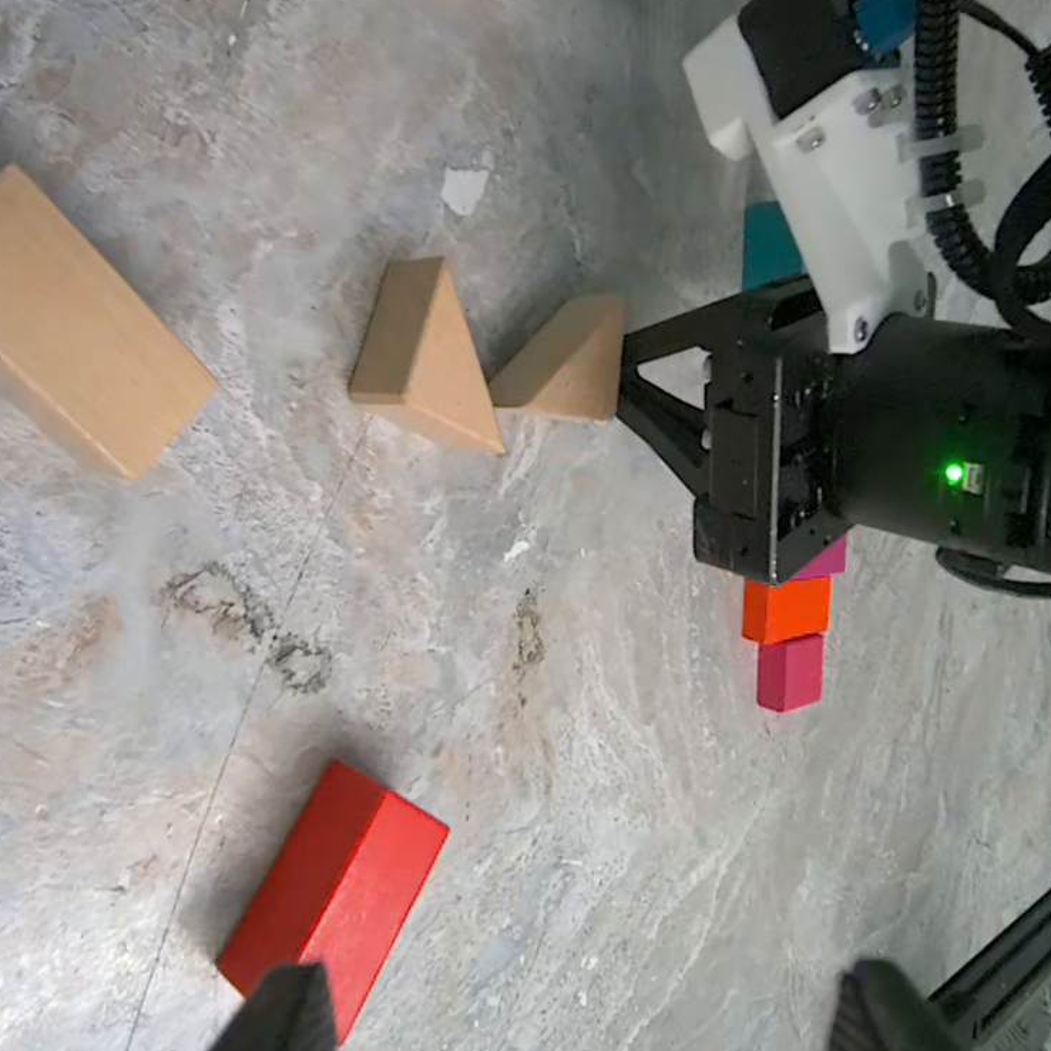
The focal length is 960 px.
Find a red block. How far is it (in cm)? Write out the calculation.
Position in the image: (361, 852)
Edges: (272, 866), (396, 937)
Size in pixels = sqrt((396 - 272)**2 + (937 - 866)**2) = 143 px
Physical size ~ 3.9 cm
Distance = focal length * physical size / size in pixels = 960 * 3.9 / 143 = 26.2 cm
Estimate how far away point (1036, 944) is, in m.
0.68
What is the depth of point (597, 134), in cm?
34.1
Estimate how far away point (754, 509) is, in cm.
26.3
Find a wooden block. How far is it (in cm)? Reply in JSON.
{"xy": [10, 282], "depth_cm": 19.2}
